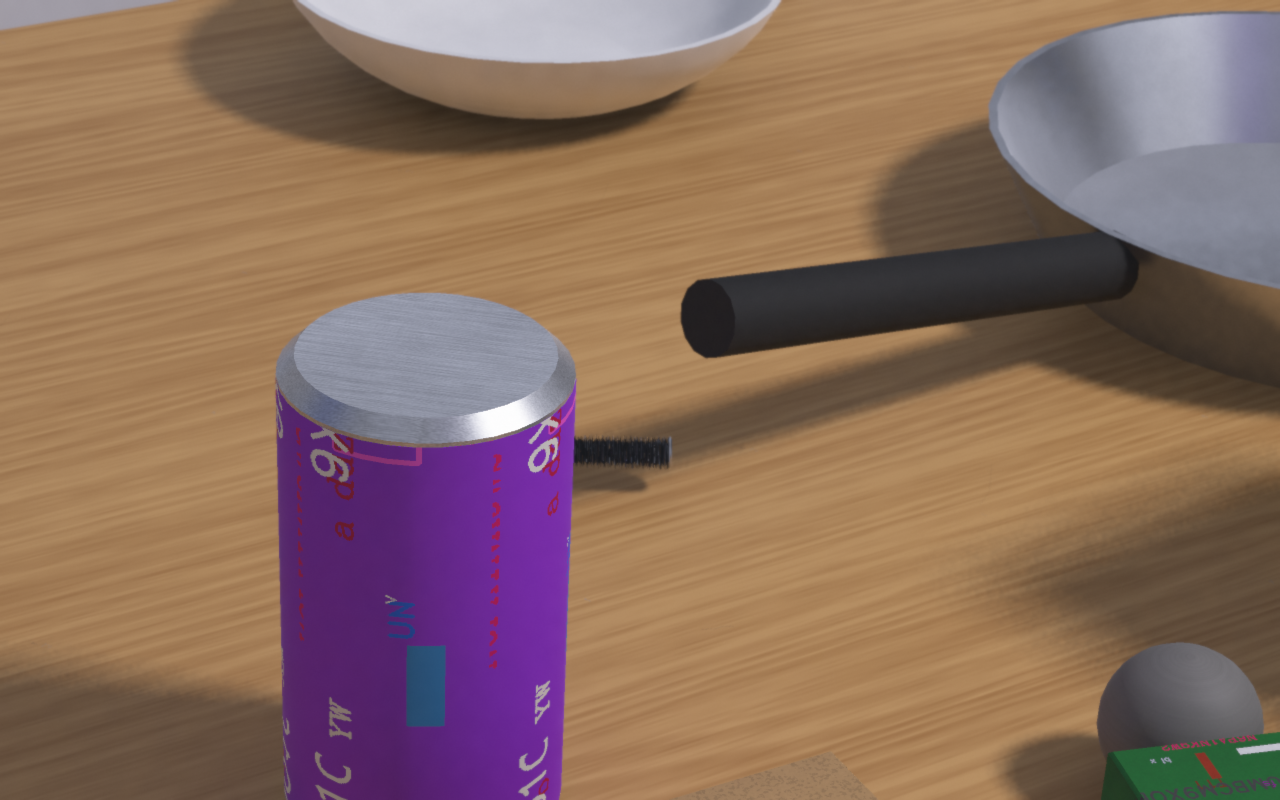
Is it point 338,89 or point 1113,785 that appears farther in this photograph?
point 338,89

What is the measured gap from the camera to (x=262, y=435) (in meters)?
0.830

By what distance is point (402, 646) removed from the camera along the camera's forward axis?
620 mm

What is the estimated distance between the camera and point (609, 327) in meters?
0.899

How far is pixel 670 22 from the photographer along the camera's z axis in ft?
3.620

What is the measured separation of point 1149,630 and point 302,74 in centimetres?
44.6

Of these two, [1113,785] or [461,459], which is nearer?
[461,459]

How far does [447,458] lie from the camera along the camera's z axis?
0.598 meters

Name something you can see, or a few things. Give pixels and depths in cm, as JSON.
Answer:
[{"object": "ball", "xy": [1176, 700], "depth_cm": 66.9}]

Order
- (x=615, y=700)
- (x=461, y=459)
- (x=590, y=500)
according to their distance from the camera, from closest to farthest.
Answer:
(x=461, y=459) < (x=615, y=700) < (x=590, y=500)

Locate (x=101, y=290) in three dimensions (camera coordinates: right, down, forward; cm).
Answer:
(-17.2, -3.5, 90.6)

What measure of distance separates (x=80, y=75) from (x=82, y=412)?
0.258 meters

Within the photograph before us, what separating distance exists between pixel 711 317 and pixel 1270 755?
20.1 cm

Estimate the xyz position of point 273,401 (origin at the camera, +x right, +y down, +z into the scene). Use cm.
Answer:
(-11.0, 0.0, 84.8)

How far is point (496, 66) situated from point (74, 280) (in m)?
0.167

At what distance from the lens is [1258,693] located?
736 millimetres

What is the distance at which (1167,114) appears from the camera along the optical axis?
40.63 inches

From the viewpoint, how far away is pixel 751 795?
0.611 metres
